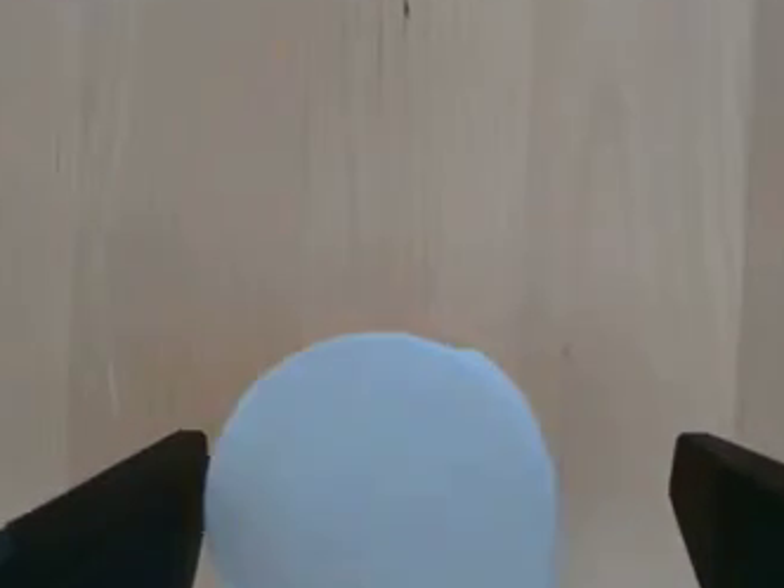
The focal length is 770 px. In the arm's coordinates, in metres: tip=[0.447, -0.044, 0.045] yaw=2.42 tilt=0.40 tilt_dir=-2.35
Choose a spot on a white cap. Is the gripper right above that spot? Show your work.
White cap: at (383, 534)
Spot straight below the gripper: (445, 480)
Gap right in the picture ≈ -0.009 m
Gap up in the picture ≈ -0.004 m
Picture right, in the arm's axes = (cos(yaw), sin(yaw)) = (cos(2.42), sin(2.42)) = (-0.751, 0.661)
Picture up, in the arm's axes = (-sin(yaw), cos(yaw)) = (-0.661, -0.751)
Move = gap right · picture right + gap up · picture up = -0.009 · (-0.751, 0.661) + (-0.004) · (-0.661, -0.751) = (0.009, -0.003) m
New position = tip + move = (0.447, -0.044) + (0.009, -0.003) = (0.456, -0.047) m
Length of the move = √(0.009² + (-0.003)²) = 0.009 m
Lined up (within 0.02 m)? 0.009 < 0.02, so yes
